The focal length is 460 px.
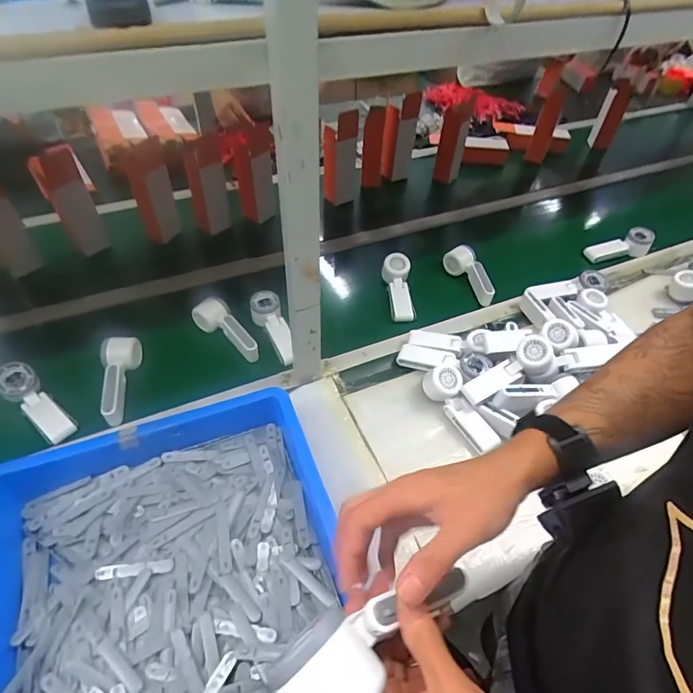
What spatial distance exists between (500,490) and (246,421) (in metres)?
0.455

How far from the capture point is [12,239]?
944 millimetres

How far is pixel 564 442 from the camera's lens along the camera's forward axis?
36.1 centimetres

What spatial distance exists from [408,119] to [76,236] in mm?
876

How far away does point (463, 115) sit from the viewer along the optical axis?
48.91 inches

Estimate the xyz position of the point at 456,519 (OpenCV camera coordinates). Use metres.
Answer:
(0.076, 0.118, 0.312)

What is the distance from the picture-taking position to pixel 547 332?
81.0cm

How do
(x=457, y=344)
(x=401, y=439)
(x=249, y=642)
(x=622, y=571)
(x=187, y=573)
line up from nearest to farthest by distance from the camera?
1. (x=622, y=571)
2. (x=249, y=642)
3. (x=187, y=573)
4. (x=401, y=439)
5. (x=457, y=344)

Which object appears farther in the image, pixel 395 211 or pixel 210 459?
pixel 395 211

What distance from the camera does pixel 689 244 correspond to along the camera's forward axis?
1.155m

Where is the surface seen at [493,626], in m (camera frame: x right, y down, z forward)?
(0.238, 0.453, 0.739)

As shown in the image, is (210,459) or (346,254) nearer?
(210,459)

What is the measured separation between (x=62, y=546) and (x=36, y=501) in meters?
0.079

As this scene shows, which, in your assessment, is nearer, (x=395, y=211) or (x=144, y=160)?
(x=144, y=160)

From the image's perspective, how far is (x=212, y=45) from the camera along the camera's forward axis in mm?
424

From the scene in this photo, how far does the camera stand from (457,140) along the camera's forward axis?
50.12 inches

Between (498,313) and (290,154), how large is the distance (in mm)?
621

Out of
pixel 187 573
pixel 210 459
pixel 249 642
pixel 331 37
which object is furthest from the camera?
pixel 210 459

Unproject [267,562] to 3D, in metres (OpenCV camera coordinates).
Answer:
(-0.102, 0.278, 0.589)

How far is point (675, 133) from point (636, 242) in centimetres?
110.4

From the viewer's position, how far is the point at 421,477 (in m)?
0.354

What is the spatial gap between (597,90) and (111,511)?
7.174 feet

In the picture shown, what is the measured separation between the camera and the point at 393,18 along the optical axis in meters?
0.485
